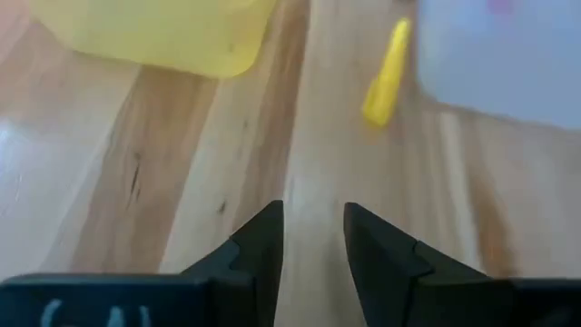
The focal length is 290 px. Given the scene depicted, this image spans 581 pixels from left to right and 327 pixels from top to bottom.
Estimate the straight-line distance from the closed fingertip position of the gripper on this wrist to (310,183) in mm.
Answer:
27

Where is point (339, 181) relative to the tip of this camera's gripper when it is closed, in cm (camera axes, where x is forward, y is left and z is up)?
(2.6, -1.2, 1.2)

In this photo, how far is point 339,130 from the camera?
14.8 centimetres

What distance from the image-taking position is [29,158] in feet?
0.42

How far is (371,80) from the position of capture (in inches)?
6.51

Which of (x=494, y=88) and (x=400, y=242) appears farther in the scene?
(x=494, y=88)

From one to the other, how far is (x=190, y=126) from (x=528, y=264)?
0.534 ft

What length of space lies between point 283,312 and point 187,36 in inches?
4.79

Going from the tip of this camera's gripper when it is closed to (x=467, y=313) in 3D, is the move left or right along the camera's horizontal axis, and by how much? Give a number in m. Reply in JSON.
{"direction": "right", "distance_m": 0.017}

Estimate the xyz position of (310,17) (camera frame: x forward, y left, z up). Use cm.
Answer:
(18.7, -1.2, 9.5)

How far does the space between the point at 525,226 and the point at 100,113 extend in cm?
20.6

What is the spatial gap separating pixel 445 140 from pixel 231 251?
0.13 metres

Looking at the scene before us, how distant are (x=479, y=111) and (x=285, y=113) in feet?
0.35

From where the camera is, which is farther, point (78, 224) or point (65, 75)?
point (65, 75)

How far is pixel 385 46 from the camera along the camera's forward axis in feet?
0.59

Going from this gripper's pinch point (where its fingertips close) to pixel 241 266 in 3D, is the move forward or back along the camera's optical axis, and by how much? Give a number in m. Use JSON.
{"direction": "back", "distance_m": 0.050}

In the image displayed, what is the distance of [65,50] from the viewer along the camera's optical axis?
15.9cm

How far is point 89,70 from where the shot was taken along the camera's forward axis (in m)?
0.15

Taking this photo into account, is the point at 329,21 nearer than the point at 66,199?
No

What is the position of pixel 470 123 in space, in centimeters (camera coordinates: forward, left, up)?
(15.6, -9.5, 2.3)

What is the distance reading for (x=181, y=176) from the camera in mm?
130

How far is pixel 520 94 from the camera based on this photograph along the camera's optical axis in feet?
0.47

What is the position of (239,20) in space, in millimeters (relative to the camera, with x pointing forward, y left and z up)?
(127, 23, 63)

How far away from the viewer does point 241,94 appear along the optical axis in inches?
6.06

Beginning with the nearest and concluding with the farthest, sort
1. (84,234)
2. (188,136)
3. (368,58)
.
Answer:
(84,234) < (188,136) < (368,58)

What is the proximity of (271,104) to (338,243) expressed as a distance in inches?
3.02

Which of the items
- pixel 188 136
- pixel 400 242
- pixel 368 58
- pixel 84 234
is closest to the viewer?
pixel 400 242
